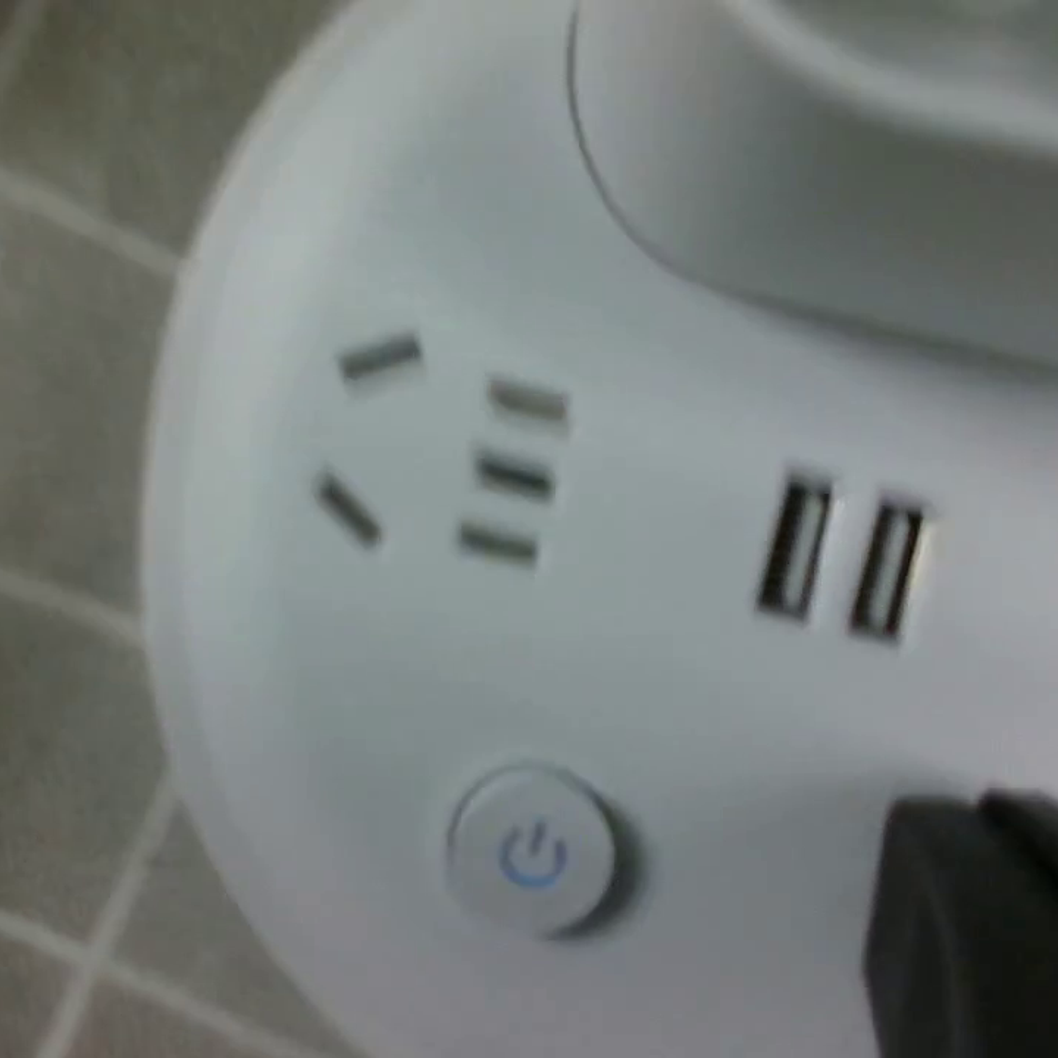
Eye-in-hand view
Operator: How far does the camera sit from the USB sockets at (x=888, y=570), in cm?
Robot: 12.7 cm.
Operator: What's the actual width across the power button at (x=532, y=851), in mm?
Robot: 16 mm.
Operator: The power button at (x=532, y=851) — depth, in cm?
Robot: 12.7 cm.
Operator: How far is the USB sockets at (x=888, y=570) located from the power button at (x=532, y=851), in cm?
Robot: 4.3 cm.
